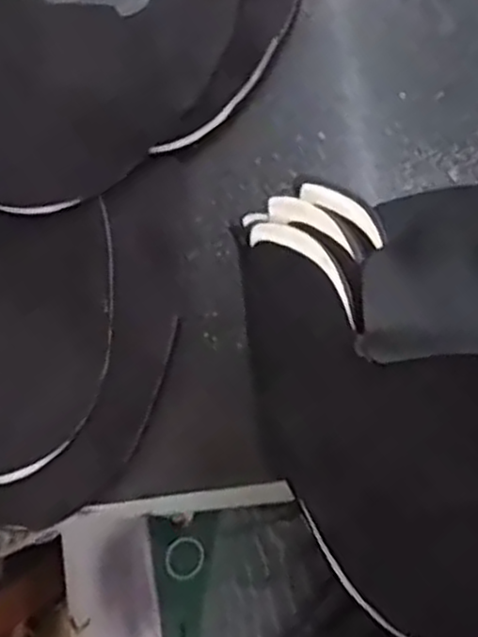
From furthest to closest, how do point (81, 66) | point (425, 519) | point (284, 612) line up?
point (284, 612) > point (81, 66) > point (425, 519)

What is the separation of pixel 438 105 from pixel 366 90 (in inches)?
1.74

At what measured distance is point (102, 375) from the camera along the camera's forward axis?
15.94 inches

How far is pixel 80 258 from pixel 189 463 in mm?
123

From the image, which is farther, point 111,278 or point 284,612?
point 284,612

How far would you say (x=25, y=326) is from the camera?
16.02 inches

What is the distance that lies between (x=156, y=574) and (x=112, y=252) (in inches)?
33.62

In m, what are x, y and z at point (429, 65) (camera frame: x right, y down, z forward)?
(0.115, -0.153, 0.428)

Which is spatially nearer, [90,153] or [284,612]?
[90,153]

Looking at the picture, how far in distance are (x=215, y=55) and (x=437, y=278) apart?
7.16 inches

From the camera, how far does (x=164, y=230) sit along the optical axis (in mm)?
418

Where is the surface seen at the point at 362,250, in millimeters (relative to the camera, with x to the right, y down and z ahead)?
(68, -38, 403)

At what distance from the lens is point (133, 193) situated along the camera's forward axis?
0.417 metres

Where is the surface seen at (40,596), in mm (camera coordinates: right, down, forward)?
(-216, 300, 903)

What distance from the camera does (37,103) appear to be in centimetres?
42.3

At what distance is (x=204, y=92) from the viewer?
1.379 feet

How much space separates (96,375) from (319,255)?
0.434 feet

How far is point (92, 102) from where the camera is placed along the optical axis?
16.61 inches

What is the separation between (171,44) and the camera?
425mm

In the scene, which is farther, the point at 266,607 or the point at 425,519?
the point at 266,607

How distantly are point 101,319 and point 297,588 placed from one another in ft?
0.685

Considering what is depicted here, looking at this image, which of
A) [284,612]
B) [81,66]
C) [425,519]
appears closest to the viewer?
[425,519]

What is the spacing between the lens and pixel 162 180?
41.9 cm
